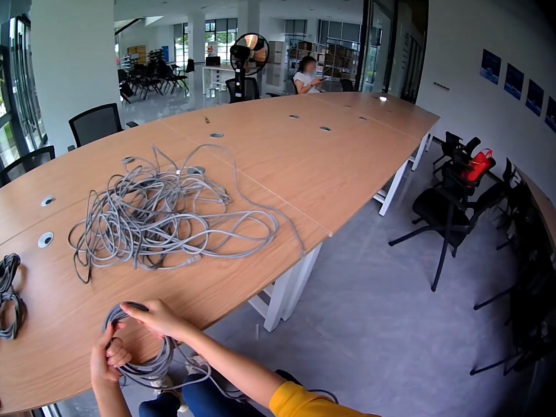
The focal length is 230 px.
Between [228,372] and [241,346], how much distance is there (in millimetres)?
738

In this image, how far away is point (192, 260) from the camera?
473 millimetres

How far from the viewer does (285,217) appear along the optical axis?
62.4 cm

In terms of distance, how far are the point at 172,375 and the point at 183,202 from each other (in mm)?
783

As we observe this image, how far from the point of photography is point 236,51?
1.60 meters

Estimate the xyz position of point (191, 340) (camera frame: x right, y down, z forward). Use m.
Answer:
(-0.133, 0.214, 0.306)

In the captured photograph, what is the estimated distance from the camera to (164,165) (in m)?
0.72

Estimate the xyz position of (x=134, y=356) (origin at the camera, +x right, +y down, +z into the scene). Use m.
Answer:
(-0.244, 0.268, 0.285)

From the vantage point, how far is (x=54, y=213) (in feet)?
1.60

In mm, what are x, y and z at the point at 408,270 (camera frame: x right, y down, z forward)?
(1018, 473, 1522)

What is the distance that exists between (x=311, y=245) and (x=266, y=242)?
11.8 cm

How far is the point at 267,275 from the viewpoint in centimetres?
48.2

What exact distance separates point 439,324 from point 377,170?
114.3cm

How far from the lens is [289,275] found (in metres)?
0.77

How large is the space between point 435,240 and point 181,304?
2306 millimetres

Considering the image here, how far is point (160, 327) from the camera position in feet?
0.98

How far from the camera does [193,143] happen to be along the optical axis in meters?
0.96
